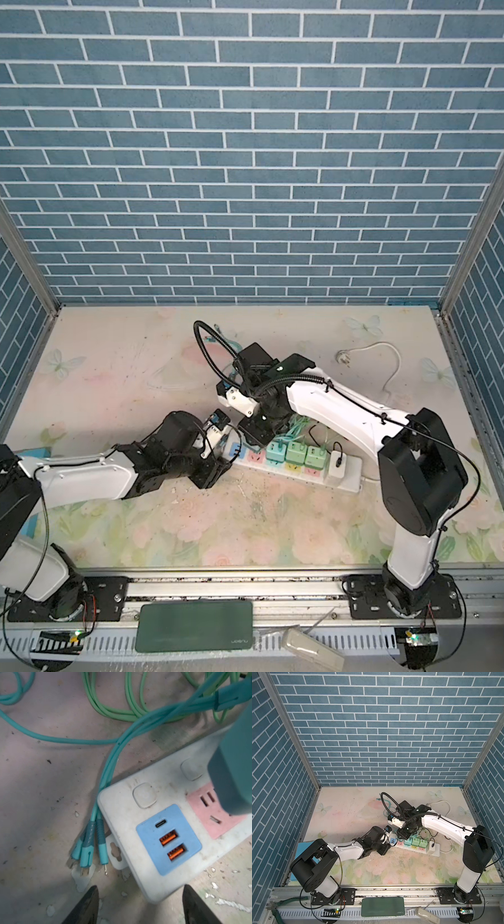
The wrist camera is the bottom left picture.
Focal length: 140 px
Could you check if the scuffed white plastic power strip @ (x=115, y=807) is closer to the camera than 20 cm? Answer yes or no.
Yes.
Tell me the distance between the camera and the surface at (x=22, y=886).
11.1 cm.
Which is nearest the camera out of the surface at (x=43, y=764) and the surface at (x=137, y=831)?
The surface at (x=137, y=831).
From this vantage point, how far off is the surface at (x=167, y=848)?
8.6 cm.
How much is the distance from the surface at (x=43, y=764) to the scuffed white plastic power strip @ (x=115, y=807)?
9.0 cm.
